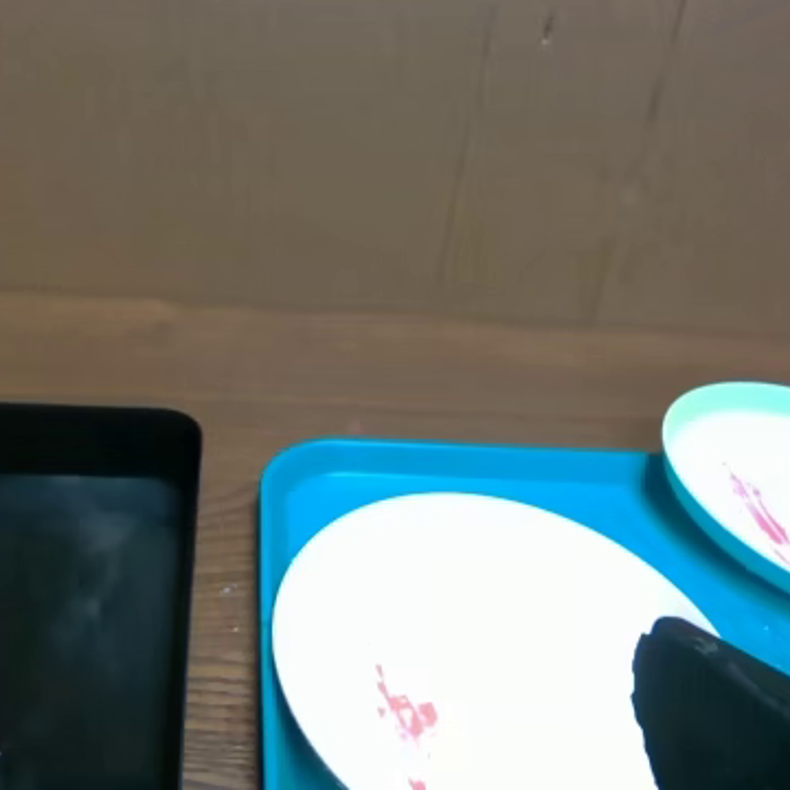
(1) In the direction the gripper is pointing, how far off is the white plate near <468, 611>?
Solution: The axial distance from the jaws to the white plate near <468, 611> is 17.4 cm.
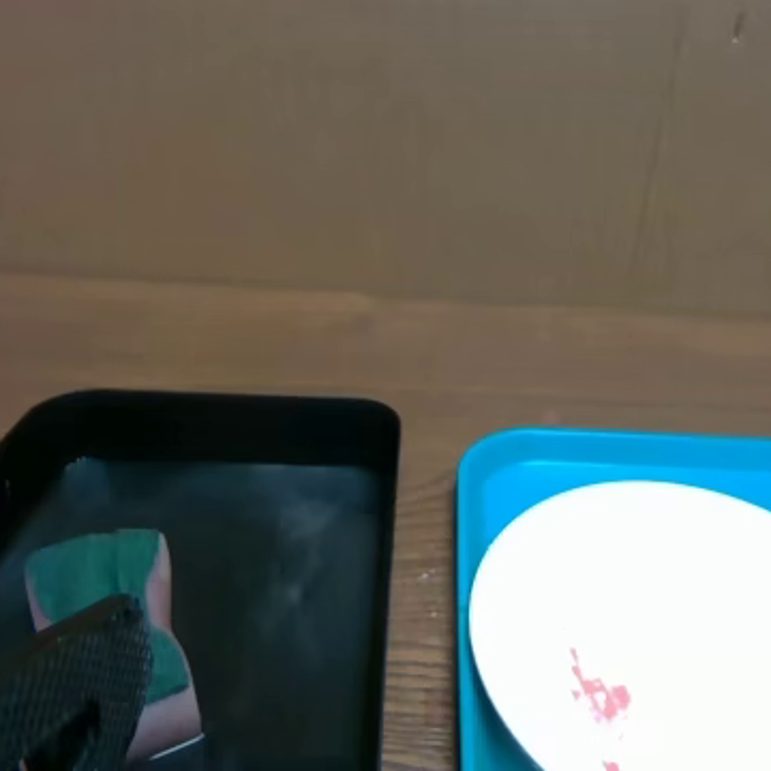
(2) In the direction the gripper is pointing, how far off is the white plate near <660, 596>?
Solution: The axial distance from the jaws to the white plate near <660, 596> is 17.4 cm.
